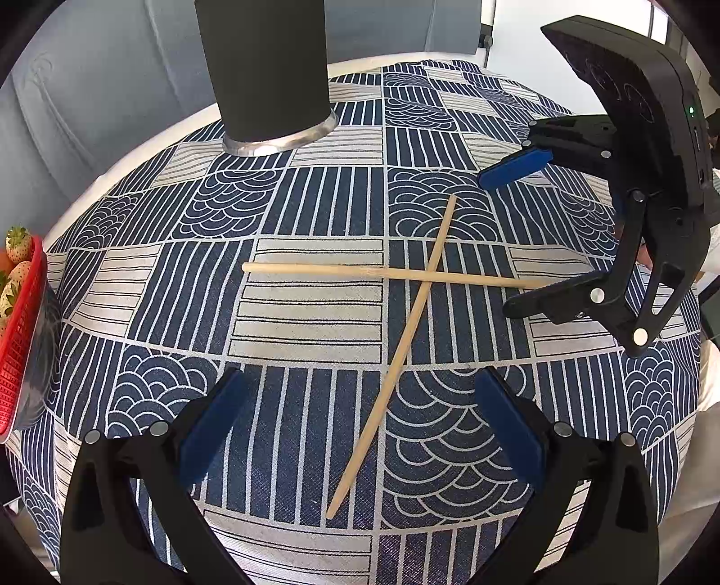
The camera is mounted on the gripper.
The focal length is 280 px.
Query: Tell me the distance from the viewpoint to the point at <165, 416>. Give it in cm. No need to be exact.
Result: 10 centimeters.
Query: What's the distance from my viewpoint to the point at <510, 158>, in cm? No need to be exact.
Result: 15 centimeters.
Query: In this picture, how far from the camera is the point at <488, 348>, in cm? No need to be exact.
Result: 12 centimeters.
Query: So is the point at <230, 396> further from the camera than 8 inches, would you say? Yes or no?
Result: No.
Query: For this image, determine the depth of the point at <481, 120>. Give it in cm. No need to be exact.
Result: 25 centimeters.
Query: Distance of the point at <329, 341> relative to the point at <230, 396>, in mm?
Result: 50 millimeters.
